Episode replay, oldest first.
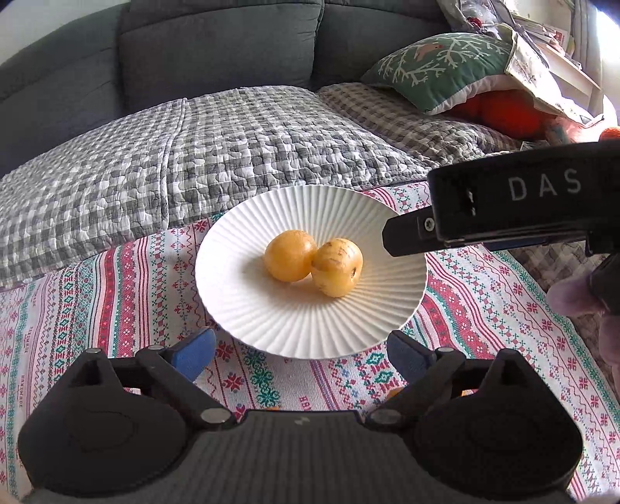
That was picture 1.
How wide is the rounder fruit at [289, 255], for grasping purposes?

4.4 cm.

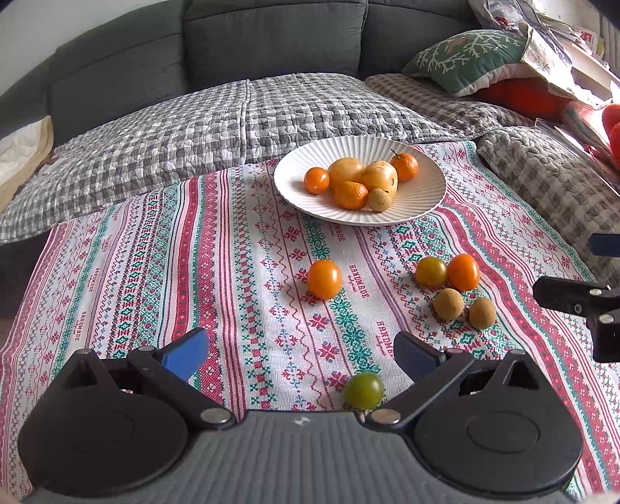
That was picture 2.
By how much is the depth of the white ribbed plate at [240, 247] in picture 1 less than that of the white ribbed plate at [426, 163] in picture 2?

5.6 cm.

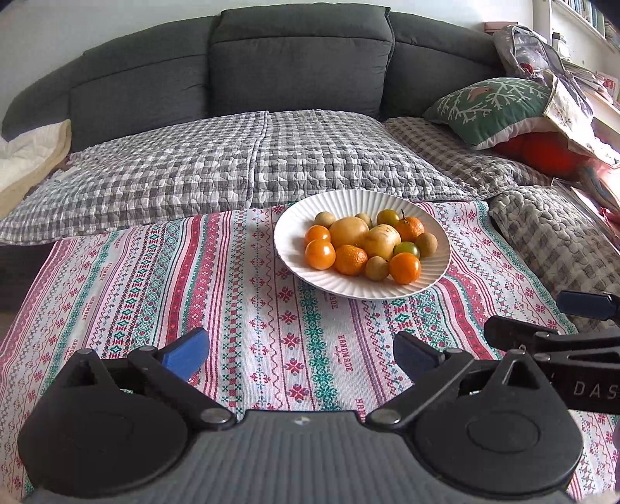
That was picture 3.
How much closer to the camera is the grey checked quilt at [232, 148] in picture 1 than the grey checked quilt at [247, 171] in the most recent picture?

6.7 cm.

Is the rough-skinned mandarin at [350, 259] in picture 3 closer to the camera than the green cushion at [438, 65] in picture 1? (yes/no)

Yes.

